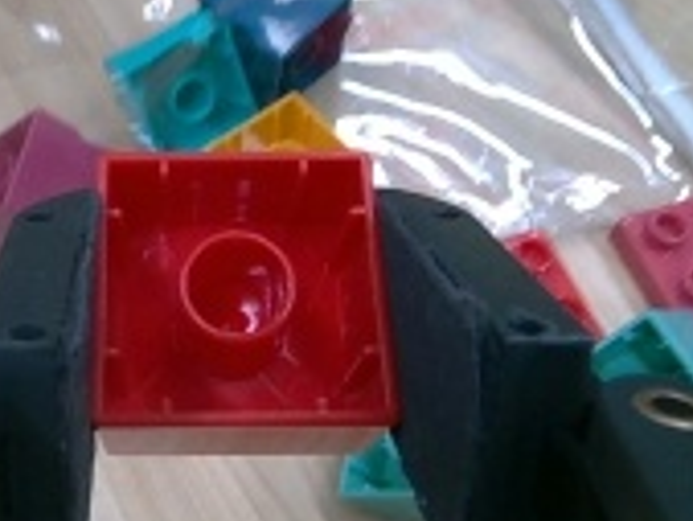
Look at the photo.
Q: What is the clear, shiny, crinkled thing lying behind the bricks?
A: A plastic bag
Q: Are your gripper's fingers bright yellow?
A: No, my gripper's fingers are black.
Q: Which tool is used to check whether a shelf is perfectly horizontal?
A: A spirit level
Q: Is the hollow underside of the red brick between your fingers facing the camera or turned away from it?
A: The hollow underside is facing the camera.
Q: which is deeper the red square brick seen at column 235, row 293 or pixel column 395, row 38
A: Pixel column 395, row 38
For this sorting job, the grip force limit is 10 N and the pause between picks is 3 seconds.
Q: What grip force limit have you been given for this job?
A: The grip force limit is 10 N.
